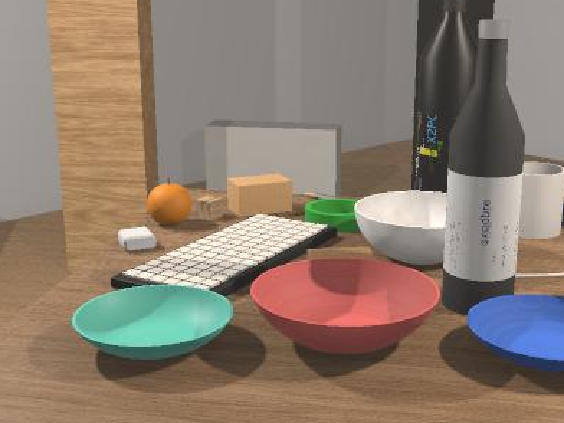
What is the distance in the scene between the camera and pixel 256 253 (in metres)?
1.031

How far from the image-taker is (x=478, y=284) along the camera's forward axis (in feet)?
2.845

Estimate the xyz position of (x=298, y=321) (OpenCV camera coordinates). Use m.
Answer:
(0.015, 0.097, 0.746)

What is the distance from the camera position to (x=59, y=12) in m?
2.719

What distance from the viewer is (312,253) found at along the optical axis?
97.4 cm

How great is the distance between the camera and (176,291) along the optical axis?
883 millimetres

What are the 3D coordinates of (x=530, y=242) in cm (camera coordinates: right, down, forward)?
(33.1, 4.1, 111.7)

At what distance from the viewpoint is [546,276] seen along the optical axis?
3.235 feet

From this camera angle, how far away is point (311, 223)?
1.147 meters

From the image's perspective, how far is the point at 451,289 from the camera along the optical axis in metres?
0.888

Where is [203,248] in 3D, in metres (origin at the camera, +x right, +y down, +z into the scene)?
(-0.097, 0.046, 1.049)

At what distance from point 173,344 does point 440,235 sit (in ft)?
1.222

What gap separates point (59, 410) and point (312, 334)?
0.223 m

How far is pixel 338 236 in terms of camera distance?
114.7cm
